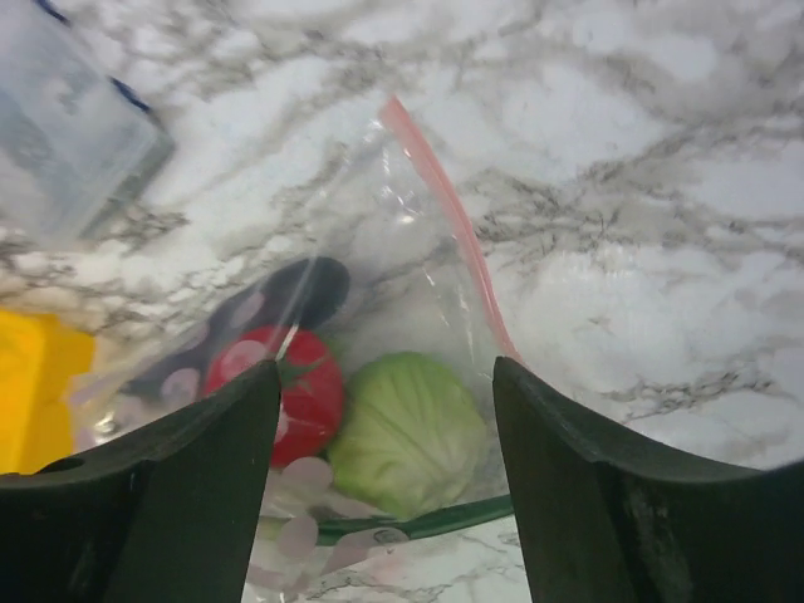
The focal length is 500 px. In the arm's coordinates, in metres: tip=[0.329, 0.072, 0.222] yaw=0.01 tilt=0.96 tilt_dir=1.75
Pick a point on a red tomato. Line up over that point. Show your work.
Red tomato: pixel (310, 411)
Going straight down, the gripper lands at: (466, 351)
Gap right in the picture: about -0.072 m
Gap up in the picture: about -0.029 m
Picture right, in the arm's axes = (cos(yaw), sin(yaw)) = (cos(0.01), sin(0.01)) = (1.000, 0.010)
Picture up, in the arm's axes = (-sin(yaw), cos(yaw)) = (-0.010, 1.000)
Move = gap right * picture right + gap up * picture up = -0.072 * (1.000, 0.010) + (-0.029) * (-0.010, 1.000) = (-0.072, -0.030) m
Goal = tip + move = (0.329, 0.072) + (-0.072, -0.030) = (0.257, 0.042) m
Distance to move = sqrt((-0.072)^2 + (-0.030)^2) = 0.078 m
Lined up before moving (within 0.02 m)? 0.078 >= 0.02, so no
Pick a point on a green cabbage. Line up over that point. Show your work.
Green cabbage: pixel (408, 446)
Going straight down, the gripper lands at: (466, 351)
Gap right in the picture: about -0.023 m
Gap up in the picture: about -0.050 m
Picture right, in the arm's axes = (cos(yaw), sin(yaw)) = (cos(0.01), sin(0.01)) = (1.000, 0.010)
Picture up, in the arm's axes = (-sin(yaw), cos(yaw)) = (-0.010, 1.000)
Move = gap right * picture right + gap up * picture up = -0.023 * (1.000, 0.010) + (-0.050) * (-0.010, 1.000) = (-0.022, -0.050) m
Goal = tip + move = (0.329, 0.072) + (-0.022, -0.050) = (0.307, 0.022) m
Distance to move = sqrt((-0.022)^2 + (-0.050)^2) = 0.055 m
Lined up before moving (within 0.02 m)? 0.055 >= 0.02, so no
